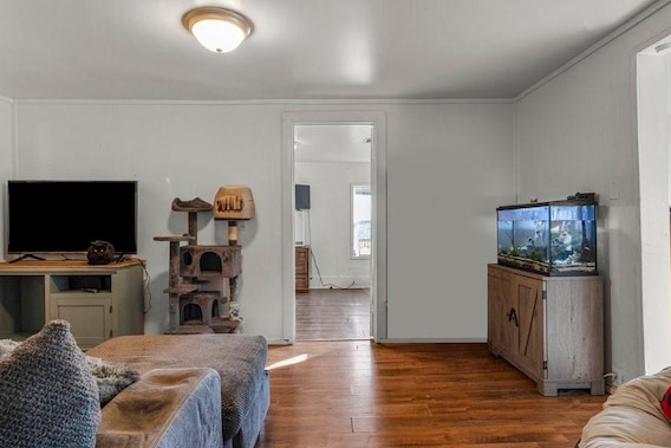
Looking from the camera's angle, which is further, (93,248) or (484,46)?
(93,248)

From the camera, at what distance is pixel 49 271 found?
3.07 m

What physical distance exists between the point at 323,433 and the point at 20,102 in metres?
3.89

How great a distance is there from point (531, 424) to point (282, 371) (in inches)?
66.5

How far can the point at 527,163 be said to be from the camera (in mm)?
3501

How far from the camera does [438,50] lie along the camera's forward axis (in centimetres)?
266

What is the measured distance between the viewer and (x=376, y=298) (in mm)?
3680

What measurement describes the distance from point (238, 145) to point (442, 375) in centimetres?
264

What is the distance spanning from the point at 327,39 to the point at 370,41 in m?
0.27

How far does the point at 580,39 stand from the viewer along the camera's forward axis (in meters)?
2.52

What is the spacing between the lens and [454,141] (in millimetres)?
3699

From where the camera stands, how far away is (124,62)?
2.82 m

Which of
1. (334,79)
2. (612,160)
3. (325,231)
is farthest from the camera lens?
(325,231)

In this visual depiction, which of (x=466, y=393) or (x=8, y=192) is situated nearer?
(x=466, y=393)

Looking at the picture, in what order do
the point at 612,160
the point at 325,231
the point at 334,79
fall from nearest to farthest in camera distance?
the point at 612,160
the point at 334,79
the point at 325,231

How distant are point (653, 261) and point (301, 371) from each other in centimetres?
239

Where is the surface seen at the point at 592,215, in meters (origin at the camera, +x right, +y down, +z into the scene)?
(1.70, -0.05, 2.55)

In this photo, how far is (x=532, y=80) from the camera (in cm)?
323

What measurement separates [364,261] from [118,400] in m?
6.01

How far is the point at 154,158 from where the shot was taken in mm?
3645

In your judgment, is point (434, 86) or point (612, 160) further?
point (434, 86)

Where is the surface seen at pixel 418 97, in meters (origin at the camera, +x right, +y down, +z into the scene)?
(0.77, -1.16, 3.61)

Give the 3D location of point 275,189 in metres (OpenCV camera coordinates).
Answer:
(-0.56, -0.32, 3.67)
